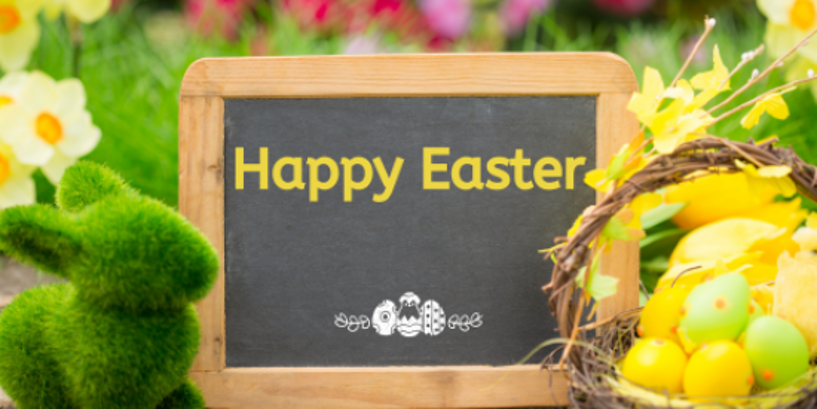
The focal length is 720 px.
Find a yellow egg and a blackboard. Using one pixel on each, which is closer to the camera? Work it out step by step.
Yellow egg: at (718, 371), depth: about 30.3 cm
Blackboard: at (398, 234), depth: about 39.1 cm
Depths: 30.3 < 39.1
Closer: yellow egg
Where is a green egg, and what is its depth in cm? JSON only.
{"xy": [716, 310], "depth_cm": 31.4}
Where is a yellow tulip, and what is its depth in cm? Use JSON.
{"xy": [734, 249], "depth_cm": 40.4}
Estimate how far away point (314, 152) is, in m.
0.390
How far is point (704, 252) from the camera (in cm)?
41.0
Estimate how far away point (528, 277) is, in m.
0.391
